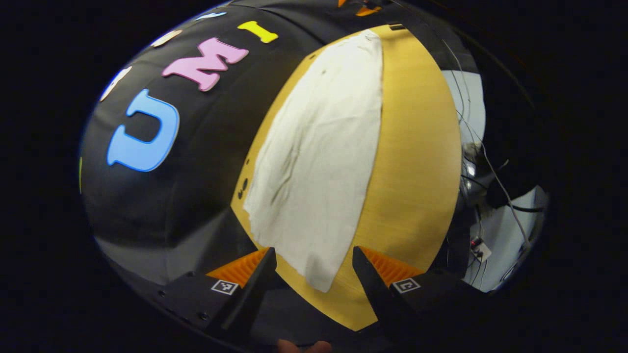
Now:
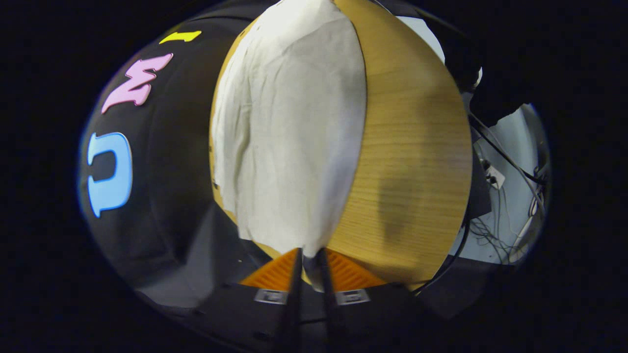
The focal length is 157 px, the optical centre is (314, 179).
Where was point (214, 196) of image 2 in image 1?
[231, 203]
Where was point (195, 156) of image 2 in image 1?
[230, 162]
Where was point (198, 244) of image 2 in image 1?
[197, 238]
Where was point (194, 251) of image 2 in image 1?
[190, 242]
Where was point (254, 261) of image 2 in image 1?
hidden
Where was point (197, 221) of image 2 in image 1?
[205, 218]
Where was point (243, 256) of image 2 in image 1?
hidden
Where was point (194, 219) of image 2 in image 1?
[203, 215]
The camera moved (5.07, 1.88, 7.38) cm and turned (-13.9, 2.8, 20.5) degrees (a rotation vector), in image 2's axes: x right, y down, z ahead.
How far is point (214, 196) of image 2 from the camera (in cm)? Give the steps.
Match in image 1: (231, 203)
Lens distortion: too large to triangulate
Estimated depth ≈ 55.4 cm
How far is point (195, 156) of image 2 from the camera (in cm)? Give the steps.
Match in image 1: (230, 162)
Lens distortion: too large to triangulate
Estimated depth ≈ 46.7 cm
